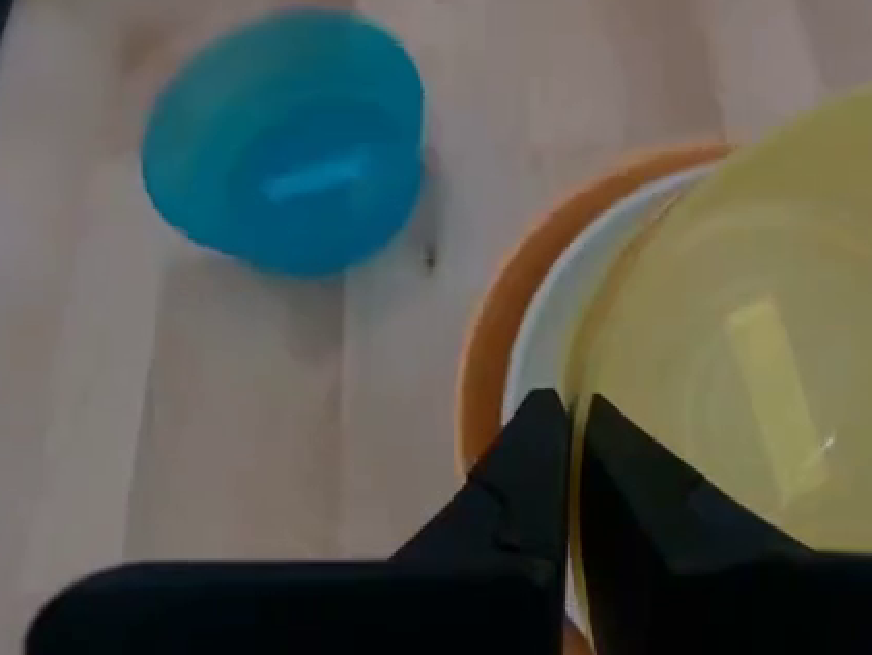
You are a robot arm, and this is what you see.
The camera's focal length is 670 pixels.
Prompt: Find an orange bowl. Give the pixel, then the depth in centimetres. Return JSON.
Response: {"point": [491, 332], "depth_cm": 20}

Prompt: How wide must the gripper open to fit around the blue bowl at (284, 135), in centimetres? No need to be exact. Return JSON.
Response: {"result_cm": 12}

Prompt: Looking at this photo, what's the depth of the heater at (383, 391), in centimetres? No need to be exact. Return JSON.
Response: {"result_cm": null}

